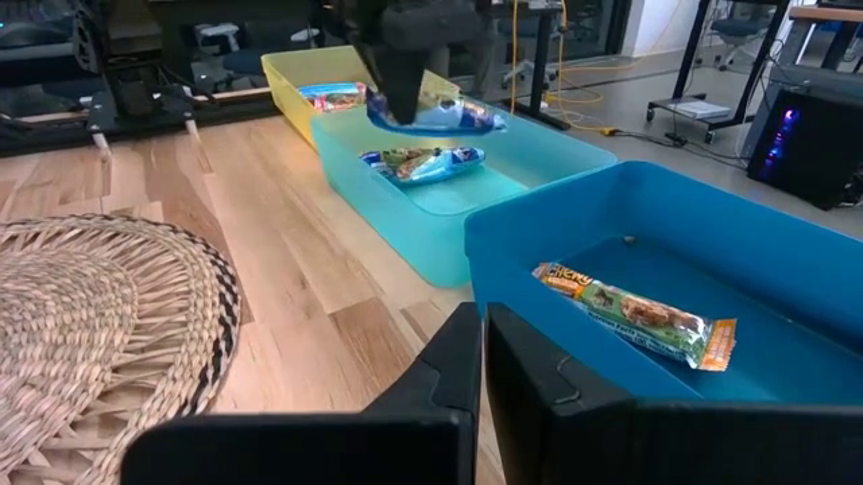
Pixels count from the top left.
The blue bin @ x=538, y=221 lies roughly 22 cm from the fingertips.
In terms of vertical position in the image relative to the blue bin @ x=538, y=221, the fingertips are further down.
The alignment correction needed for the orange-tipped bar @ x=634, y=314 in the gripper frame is 11 cm right and 8 cm down.
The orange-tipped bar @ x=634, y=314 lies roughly 20 cm from the fingertips.
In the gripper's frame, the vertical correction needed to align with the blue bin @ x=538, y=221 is 4 cm down.
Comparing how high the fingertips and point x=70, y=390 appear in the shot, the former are higher.
